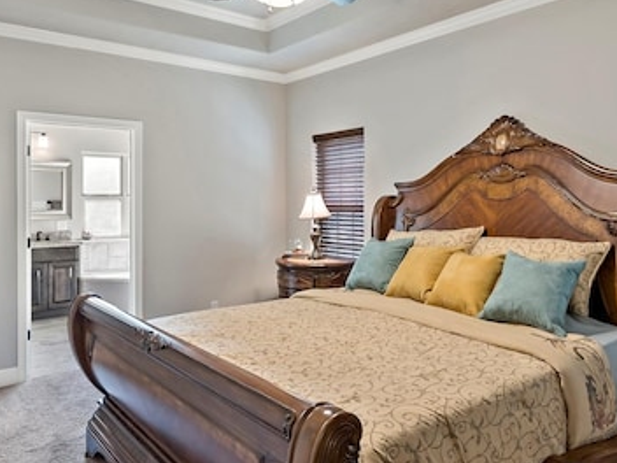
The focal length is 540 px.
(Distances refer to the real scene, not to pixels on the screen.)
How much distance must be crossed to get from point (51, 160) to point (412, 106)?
4.61m

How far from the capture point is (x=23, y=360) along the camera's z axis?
440cm

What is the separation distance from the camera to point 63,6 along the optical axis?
387 cm

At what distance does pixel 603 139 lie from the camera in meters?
3.10

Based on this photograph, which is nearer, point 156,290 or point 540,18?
point 540,18

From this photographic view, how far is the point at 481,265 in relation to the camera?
291 cm

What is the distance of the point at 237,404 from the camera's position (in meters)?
1.68

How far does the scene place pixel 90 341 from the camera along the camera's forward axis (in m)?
3.02

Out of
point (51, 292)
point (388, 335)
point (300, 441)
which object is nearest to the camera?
point (300, 441)

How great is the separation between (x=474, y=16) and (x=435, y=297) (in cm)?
209

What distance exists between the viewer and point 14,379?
4.35 metres

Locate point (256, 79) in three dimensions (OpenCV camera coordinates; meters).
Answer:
(-0.51, -1.55, 5.47)

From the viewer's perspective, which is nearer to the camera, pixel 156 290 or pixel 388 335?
pixel 388 335

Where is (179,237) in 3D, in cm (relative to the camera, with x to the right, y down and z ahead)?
(-117, 4, 509)

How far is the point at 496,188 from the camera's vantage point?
3474 mm

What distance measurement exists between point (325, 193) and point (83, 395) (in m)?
2.67

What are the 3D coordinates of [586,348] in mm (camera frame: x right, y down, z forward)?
(1204, 500, 2312)

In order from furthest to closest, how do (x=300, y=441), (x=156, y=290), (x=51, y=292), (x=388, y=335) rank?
1. (x=51, y=292)
2. (x=156, y=290)
3. (x=388, y=335)
4. (x=300, y=441)

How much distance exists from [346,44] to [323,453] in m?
3.90

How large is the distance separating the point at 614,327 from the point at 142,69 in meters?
4.12

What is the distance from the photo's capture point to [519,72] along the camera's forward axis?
3.52 metres

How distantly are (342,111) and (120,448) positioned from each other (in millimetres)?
3368

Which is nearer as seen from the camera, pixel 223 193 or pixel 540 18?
pixel 540 18
